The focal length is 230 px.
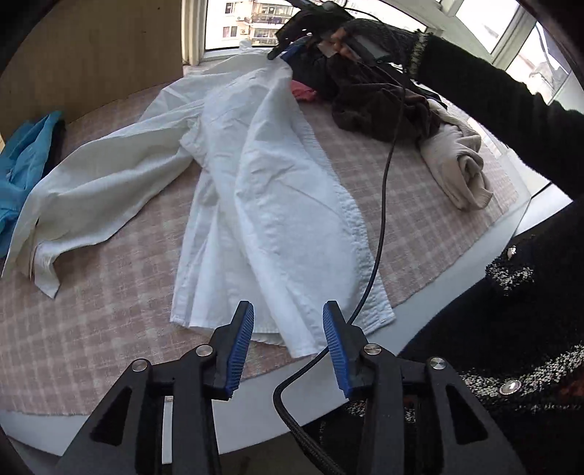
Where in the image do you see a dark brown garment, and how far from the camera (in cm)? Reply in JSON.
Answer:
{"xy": [379, 109], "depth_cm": 33.5}

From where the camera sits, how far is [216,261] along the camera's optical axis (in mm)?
209

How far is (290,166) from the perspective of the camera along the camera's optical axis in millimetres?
238

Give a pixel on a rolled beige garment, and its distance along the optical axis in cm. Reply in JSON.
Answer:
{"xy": [456, 164], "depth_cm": 30.9}

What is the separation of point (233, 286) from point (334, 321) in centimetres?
13.7

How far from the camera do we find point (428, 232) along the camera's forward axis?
1.034 feet

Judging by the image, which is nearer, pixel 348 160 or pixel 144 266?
pixel 144 266

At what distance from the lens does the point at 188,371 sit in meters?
0.06

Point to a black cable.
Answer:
(383, 226)

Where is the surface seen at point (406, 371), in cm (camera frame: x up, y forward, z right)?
(-4.6, 6.5, 4.3)

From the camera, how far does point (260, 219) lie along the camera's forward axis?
21.2cm

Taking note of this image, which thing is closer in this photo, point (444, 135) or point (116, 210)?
point (116, 210)

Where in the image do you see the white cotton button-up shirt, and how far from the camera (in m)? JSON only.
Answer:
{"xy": [270, 204], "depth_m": 0.220}

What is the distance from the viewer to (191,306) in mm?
195

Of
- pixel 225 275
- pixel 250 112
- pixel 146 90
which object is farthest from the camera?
pixel 146 90

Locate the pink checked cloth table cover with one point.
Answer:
(91, 329)

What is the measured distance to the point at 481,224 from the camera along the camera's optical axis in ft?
1.21

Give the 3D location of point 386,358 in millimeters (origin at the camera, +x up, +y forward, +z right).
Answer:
(-41, 69, 35)

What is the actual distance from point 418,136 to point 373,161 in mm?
146

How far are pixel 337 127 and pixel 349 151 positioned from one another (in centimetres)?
6.6

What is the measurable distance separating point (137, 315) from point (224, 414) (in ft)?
0.45

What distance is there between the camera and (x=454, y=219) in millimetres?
345

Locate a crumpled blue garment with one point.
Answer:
[26,160]
